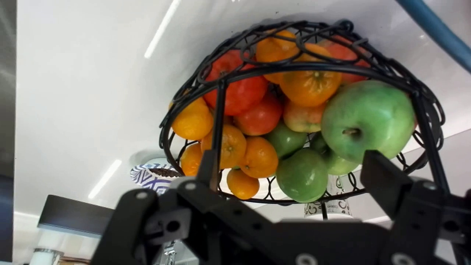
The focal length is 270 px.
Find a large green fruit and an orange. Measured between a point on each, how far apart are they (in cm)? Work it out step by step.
Large green fruit: pixel (301, 170), depth ≈ 33.6 cm
Orange: pixel (259, 161), depth ≈ 32.6 cm
Offset in the image plane ≈ 5.5 cm
Depth offset = 33.6 − 32.6 = 1.0 cm
Total distance = √(offset in the image plane² + depth offset²) = √(5.5² + 1.0²) = 5.6 cm
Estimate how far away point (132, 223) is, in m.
0.092
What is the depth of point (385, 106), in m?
0.205
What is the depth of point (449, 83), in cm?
33.6
